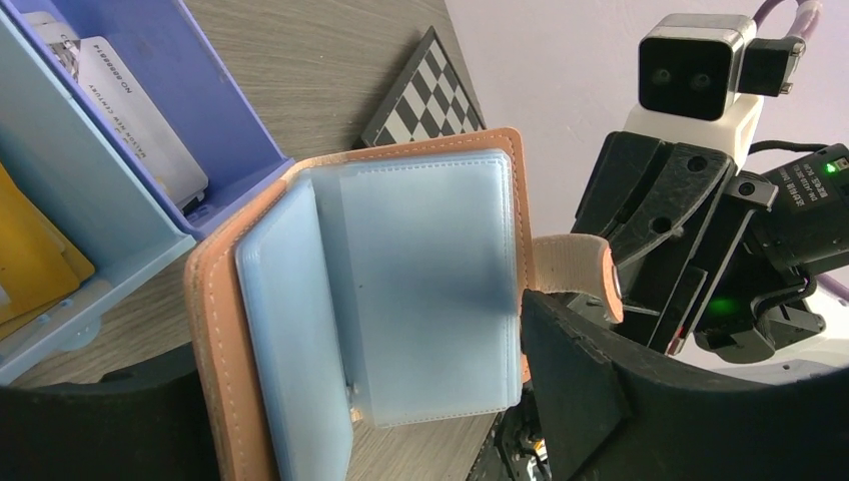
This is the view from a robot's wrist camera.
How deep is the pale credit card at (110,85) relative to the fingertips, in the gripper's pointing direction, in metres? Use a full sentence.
The along-axis distance from the fingertips to the pale credit card at (110,85) works out to 0.112 m.
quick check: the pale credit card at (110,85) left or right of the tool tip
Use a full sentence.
Aligning the TCP with the pale credit card at (110,85) requires a shift to the left.
